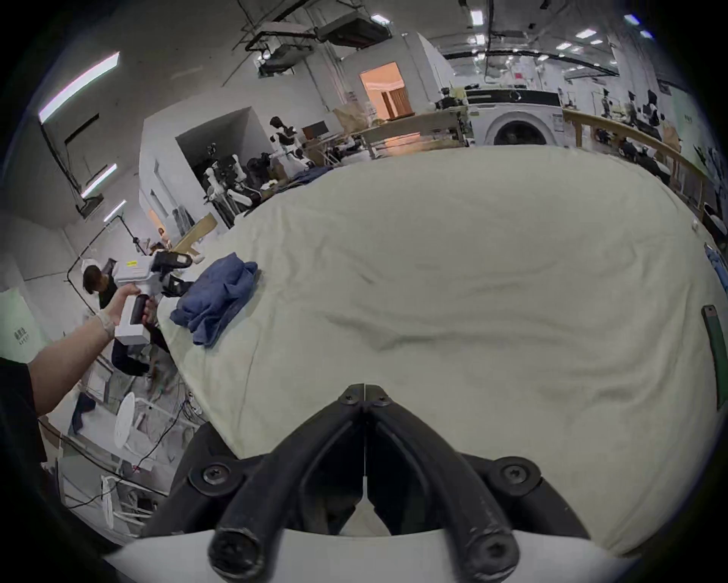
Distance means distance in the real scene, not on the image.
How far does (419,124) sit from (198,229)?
148.9 centimetres

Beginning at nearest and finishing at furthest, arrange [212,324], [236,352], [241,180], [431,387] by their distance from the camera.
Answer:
[431,387] → [236,352] → [212,324] → [241,180]

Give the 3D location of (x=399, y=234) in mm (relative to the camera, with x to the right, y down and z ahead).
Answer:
(57, -91, 334)

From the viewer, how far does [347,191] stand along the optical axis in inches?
24.28

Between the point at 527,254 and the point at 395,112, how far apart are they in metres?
6.633

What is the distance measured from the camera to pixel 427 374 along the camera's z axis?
0.551ft

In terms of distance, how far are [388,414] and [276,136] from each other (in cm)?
412.1

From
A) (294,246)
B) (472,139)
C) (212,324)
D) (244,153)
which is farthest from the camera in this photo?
(244,153)

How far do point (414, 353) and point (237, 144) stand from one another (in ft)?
20.434

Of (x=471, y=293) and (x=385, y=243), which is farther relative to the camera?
(x=385, y=243)

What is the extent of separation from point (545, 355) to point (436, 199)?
351 millimetres

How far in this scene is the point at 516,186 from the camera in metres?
0.343

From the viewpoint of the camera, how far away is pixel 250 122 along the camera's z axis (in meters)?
3.461

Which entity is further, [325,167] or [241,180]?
[241,180]

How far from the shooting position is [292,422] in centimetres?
17.2

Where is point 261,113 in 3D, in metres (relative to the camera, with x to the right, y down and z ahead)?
(-2.293, -3.999, 3.381)

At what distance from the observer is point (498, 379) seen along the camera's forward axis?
142 mm

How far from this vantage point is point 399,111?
14.868ft

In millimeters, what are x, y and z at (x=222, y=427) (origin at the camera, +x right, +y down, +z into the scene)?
(-165, 159, 184)

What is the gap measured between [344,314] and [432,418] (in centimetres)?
15.1

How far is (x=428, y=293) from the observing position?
230 mm

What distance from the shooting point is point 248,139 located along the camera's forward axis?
3838mm

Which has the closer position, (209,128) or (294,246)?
(294,246)
